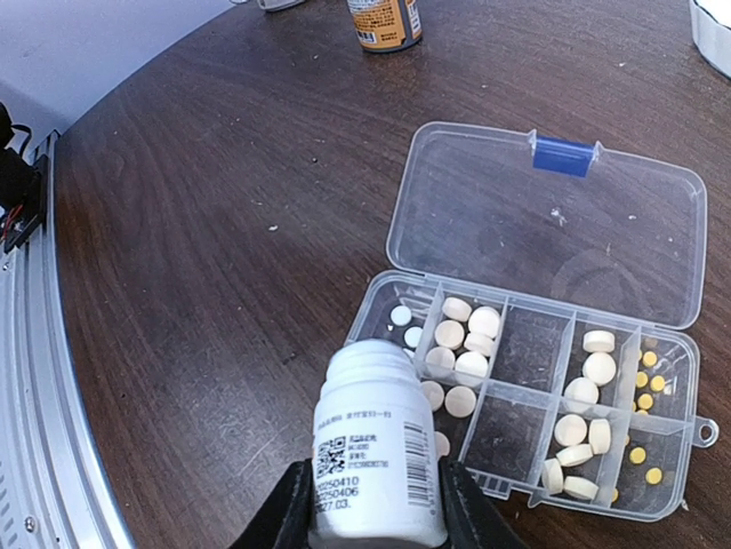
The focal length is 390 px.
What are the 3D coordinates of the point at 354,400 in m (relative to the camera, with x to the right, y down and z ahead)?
(-0.004, 0.031, 0.089)

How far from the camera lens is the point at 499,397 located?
0.125 m

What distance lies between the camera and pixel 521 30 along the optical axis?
0.261m

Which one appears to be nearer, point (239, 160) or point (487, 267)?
point (487, 267)

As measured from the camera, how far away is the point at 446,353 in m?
0.138

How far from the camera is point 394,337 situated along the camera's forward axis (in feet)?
0.494

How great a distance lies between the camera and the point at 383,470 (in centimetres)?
7.4

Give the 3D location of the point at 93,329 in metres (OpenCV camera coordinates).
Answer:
(-0.176, 0.037, 0.200)

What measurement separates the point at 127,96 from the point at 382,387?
53.3 cm

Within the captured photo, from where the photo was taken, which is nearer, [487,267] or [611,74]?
[487,267]

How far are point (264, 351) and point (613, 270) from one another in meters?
0.156

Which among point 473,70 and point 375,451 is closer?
point 375,451

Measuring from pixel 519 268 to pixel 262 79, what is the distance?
0.915 ft

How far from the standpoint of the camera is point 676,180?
0.121 m

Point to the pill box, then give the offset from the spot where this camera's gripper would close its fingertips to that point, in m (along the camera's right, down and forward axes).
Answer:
[520, 350], offset (0.054, -0.025, 0.043)

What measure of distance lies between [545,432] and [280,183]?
18.8 centimetres

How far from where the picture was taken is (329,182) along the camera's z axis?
0.210m

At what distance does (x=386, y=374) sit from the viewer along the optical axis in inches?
3.77

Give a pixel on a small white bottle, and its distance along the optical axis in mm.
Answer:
(374, 447), 78 mm
